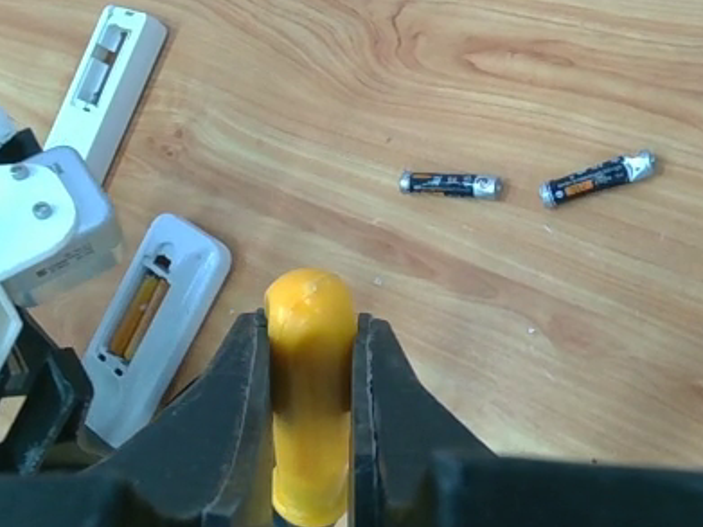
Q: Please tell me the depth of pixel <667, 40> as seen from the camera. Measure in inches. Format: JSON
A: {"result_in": 12.0}
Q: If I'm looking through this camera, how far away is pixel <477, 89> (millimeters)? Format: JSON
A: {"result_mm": 336}
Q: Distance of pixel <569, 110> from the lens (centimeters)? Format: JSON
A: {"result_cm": 31.6}
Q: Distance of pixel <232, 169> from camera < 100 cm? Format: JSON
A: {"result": true}
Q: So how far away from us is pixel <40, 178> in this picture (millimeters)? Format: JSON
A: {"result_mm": 241}
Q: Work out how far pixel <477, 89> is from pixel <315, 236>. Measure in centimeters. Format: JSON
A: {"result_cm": 9.7}
